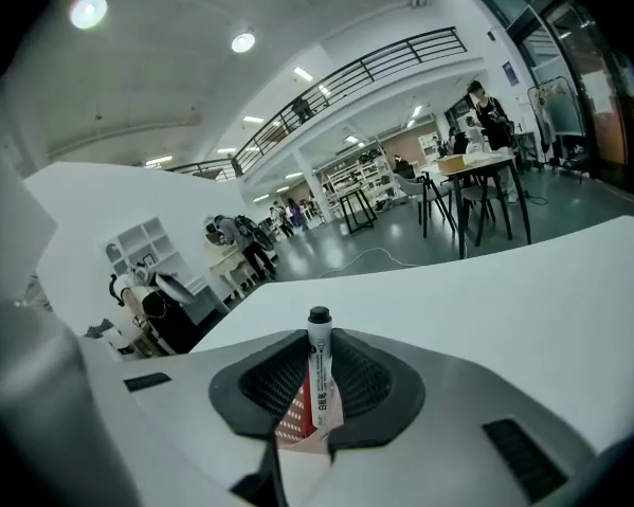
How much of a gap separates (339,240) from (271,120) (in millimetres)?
4317

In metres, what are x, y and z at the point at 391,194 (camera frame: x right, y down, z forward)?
(2.025, -1.619, 3.990)

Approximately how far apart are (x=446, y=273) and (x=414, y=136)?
20.795ft

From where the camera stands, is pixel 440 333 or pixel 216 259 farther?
pixel 216 259

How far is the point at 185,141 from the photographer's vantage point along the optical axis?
451.1 cm

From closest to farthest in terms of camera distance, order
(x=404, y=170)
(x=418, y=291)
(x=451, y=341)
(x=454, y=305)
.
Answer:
1. (x=451, y=341)
2. (x=454, y=305)
3. (x=418, y=291)
4. (x=404, y=170)

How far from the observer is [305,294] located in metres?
0.418

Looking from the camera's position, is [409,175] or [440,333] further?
[409,175]

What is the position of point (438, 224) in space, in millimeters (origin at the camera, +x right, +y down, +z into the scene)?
(1578, -365, 1763)

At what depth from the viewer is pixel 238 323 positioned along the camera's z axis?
0.435 m

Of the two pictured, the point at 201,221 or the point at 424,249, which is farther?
the point at 201,221

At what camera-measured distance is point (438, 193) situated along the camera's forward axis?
136.1 centimetres

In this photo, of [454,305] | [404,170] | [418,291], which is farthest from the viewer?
[404,170]

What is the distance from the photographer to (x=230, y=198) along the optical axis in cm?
323.5

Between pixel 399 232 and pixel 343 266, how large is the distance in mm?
951

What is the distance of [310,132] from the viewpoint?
3613 millimetres

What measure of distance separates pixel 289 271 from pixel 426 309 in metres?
2.677

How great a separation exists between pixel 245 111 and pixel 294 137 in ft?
10.546

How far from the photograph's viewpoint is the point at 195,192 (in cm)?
251.0

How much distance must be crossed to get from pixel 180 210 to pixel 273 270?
199.0 centimetres

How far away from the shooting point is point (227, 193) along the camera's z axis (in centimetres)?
318.0

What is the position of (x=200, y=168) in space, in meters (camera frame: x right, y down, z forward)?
(-3.640, -2.616, 4.012)

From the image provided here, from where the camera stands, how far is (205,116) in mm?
3930
